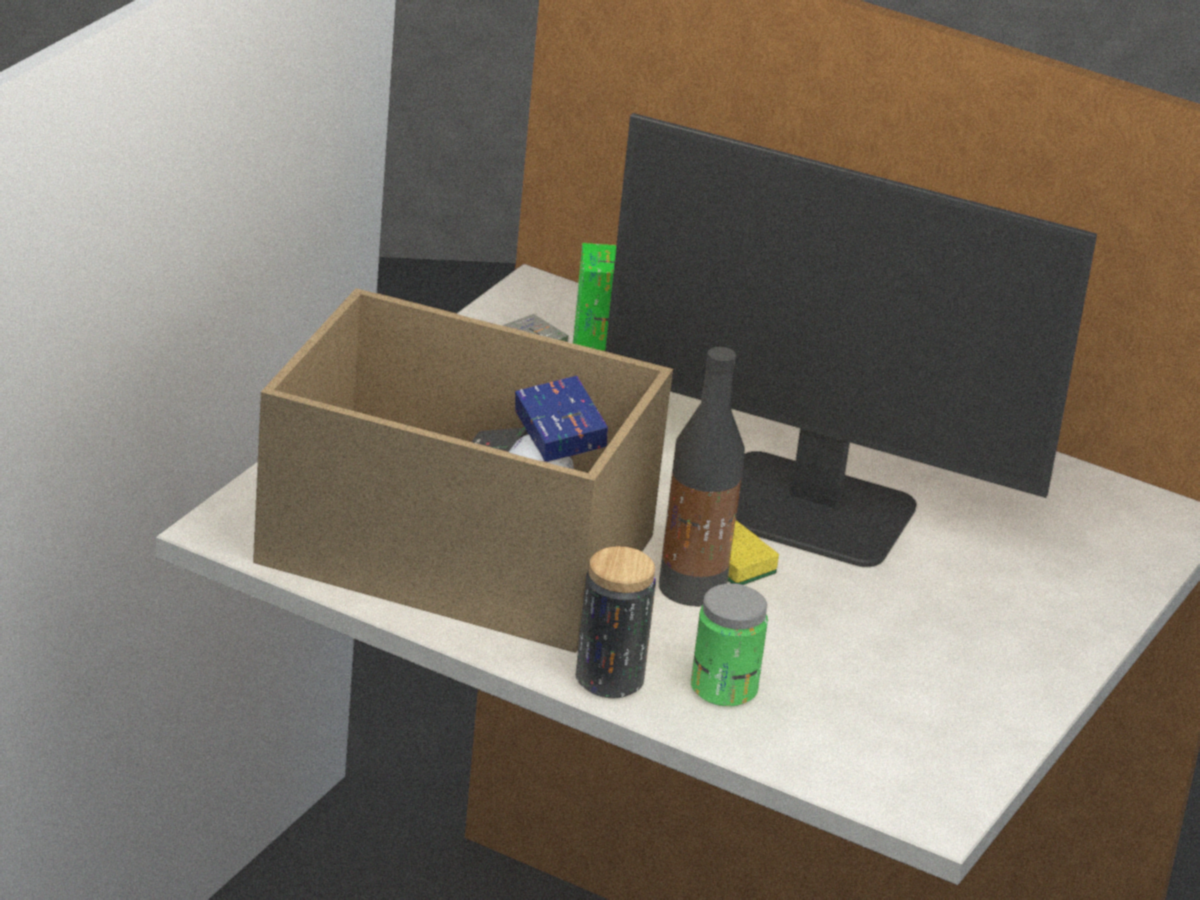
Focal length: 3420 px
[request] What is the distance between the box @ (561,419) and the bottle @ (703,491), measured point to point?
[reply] 17 centimetres
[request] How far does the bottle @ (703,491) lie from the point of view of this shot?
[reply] 370 centimetres
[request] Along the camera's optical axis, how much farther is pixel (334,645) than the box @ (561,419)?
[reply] 111 centimetres
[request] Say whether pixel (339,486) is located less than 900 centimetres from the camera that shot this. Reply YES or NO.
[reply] YES
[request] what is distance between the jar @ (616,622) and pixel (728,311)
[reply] 48 centimetres
